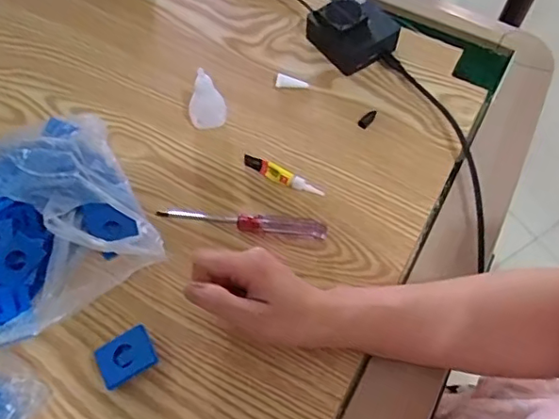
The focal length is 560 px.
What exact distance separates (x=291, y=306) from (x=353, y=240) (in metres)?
0.120

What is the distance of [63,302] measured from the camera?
45.9 cm

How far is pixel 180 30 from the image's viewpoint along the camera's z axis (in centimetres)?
62.6

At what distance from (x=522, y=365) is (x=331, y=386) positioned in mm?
144

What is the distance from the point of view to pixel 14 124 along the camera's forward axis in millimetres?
568

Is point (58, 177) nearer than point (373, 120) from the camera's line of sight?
Yes

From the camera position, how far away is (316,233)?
50.6 cm

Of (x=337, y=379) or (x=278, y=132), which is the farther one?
(x=278, y=132)

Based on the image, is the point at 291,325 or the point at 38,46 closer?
the point at 291,325

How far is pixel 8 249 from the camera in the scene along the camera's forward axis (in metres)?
0.480

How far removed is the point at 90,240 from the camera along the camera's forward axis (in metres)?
0.472

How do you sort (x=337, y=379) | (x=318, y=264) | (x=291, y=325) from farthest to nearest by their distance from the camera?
(x=318, y=264), (x=337, y=379), (x=291, y=325)

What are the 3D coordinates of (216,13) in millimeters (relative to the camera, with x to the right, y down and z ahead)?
(-74, -230, 648)

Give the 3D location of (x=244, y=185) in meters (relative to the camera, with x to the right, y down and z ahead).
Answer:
(-0.033, -0.023, 0.534)

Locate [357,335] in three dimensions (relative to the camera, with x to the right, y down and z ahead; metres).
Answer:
(0.058, 0.093, 0.425)

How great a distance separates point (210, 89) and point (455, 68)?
272mm

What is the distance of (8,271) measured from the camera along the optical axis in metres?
0.472

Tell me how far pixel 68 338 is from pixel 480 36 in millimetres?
537

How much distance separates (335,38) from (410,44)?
0.091 metres

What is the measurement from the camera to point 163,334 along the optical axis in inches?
18.32

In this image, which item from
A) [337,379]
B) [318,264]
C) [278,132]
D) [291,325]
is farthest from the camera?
[278,132]

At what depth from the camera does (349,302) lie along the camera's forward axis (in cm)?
43.0

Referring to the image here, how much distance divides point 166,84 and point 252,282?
276mm
